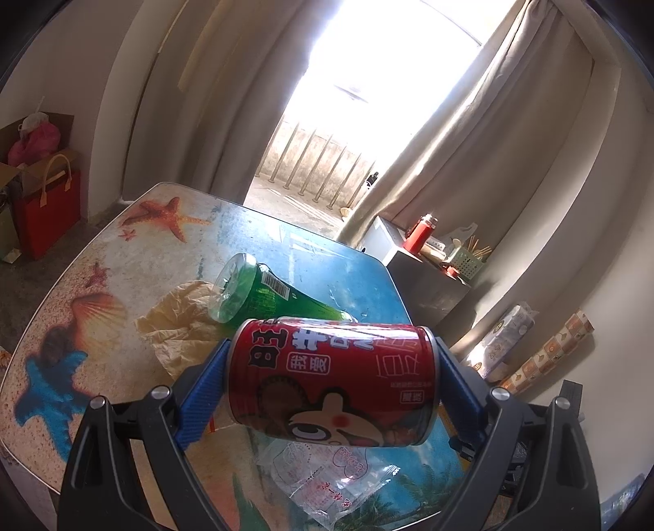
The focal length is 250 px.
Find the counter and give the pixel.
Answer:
(53,326)

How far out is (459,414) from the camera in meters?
0.073

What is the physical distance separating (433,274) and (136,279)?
1123 millimetres

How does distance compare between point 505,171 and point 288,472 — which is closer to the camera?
point 288,472

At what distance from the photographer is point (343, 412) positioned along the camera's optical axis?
0.088m

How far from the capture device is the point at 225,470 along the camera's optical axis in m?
0.159

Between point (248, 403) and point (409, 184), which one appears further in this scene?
point (409, 184)

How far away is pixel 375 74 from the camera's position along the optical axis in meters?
1.485

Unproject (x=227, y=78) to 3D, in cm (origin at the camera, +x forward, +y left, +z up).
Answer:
(72.9, 41.1, 80.9)

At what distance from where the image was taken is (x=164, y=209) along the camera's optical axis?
0.380 meters

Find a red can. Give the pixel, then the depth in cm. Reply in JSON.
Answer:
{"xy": [331, 380], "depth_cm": 9.0}

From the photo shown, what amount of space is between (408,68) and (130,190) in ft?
6.889

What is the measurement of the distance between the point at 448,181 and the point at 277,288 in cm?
120.6

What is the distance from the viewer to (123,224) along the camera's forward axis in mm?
301

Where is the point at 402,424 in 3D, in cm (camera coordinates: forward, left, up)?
(8.6, -3.1, -6.0)

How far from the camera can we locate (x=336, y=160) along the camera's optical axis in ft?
6.589

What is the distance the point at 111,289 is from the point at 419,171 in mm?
1231

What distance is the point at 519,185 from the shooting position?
1.040m

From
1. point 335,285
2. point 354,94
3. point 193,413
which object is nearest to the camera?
point 193,413
